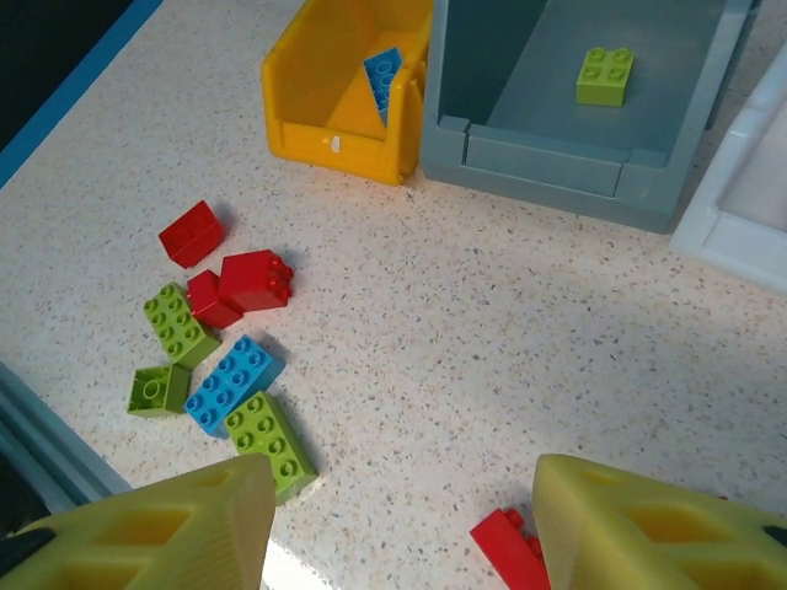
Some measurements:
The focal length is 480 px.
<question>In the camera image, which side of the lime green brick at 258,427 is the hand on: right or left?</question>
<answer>Right.</answer>
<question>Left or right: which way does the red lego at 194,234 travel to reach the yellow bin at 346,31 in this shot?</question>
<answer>Right.</answer>
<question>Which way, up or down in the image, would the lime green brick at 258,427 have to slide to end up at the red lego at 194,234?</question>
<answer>Up.</answer>
